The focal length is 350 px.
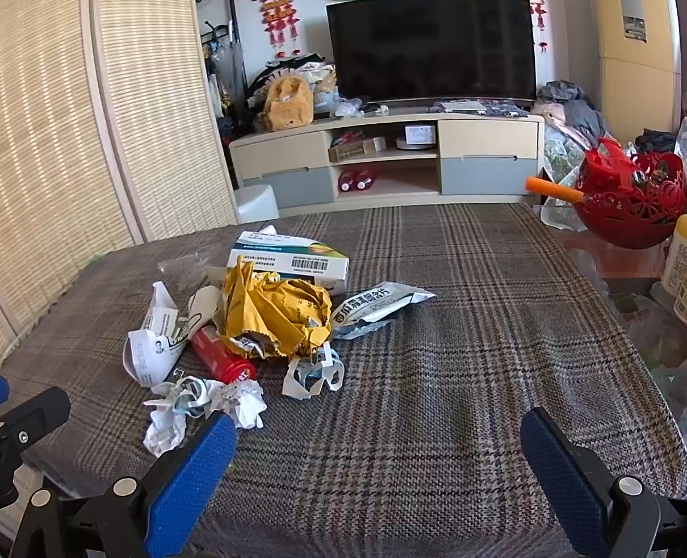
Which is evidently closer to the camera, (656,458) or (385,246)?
(656,458)

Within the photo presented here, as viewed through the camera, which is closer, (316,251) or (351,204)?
(316,251)

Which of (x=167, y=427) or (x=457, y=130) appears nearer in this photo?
(x=167, y=427)

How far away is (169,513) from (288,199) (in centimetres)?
171.8

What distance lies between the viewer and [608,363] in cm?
23.5

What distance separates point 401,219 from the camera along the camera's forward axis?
0.558m

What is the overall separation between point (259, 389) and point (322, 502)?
9.8cm

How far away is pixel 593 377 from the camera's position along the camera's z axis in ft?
0.749

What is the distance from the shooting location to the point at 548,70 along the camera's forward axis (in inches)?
58.93

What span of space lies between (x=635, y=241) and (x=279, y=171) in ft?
5.022

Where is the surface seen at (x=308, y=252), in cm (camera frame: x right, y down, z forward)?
(-3.7, -2.8, 35.8)

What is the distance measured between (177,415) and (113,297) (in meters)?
0.377

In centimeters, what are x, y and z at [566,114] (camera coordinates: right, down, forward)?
(108.7, -87.3, 135.7)

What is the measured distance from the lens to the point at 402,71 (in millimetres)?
1612

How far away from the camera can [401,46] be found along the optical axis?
1.537 m

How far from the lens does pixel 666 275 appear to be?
0.961ft

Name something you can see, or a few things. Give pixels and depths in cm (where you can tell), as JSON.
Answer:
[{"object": "medicine box", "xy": [290, 259], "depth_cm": 35.6}, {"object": "red can", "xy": [220, 355], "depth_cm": 29.6}, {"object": "silver sachet", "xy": [377, 304]}, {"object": "plaid tablecloth", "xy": [462, 341], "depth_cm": 30.0}, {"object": "crumpled yellow wrapper", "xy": [273, 307], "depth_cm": 27.5}, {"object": "TV stand", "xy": [388, 165]}]

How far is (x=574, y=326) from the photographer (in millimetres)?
284
